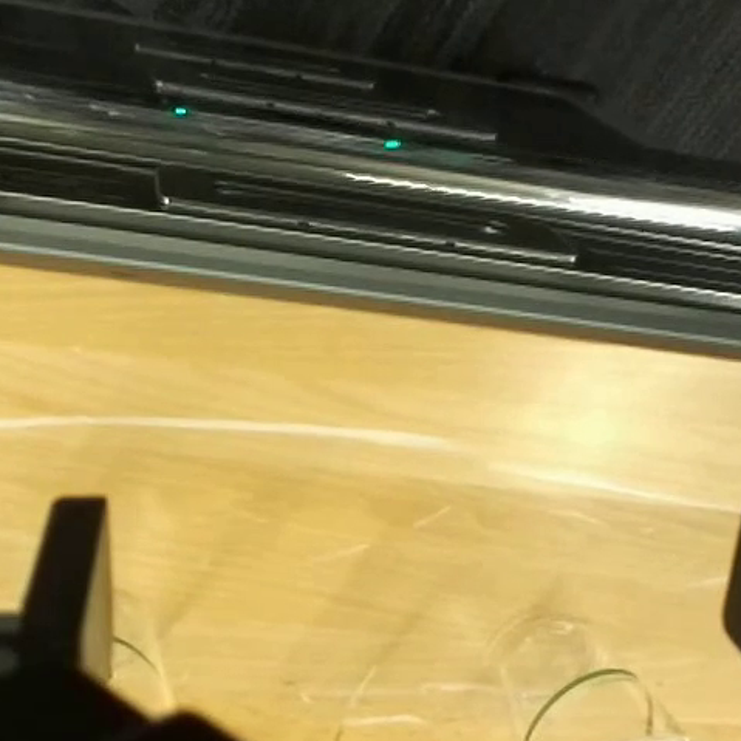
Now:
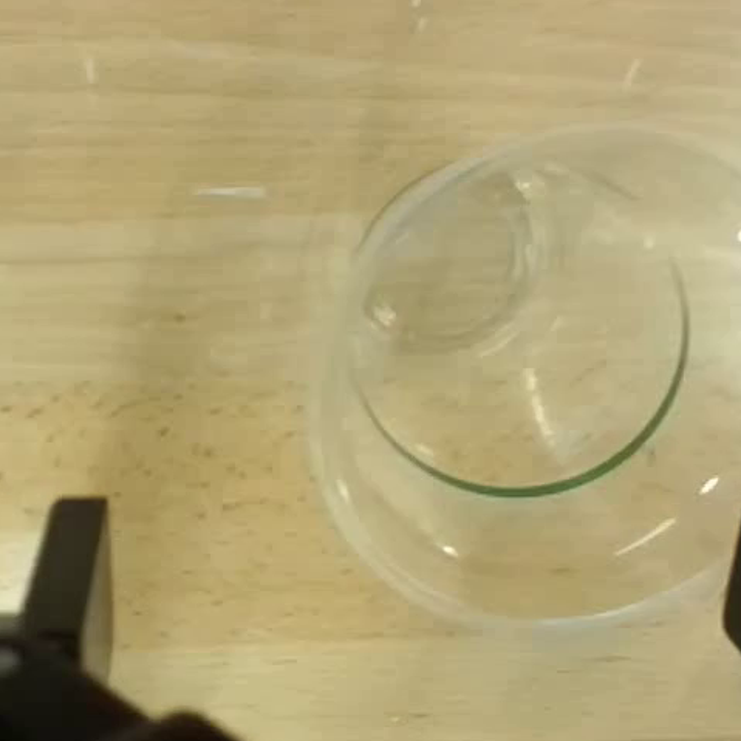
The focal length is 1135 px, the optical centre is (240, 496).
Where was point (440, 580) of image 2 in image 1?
out of view
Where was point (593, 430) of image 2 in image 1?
hidden
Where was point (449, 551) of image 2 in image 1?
out of view
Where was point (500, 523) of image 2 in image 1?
out of view
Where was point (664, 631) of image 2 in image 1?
out of view
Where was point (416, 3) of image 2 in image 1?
hidden
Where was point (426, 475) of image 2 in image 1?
hidden
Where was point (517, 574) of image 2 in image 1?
out of view
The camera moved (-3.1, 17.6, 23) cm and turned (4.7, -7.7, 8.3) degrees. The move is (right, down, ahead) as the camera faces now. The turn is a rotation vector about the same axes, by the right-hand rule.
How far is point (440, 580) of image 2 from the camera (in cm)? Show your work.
Same point in image 1: out of view, so can't triangulate
Estimated depth ≈ 33.4 cm
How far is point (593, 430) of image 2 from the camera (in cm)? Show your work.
Same point in image 1: hidden, so can't triangulate
Estimated depth ≈ 31.6 cm
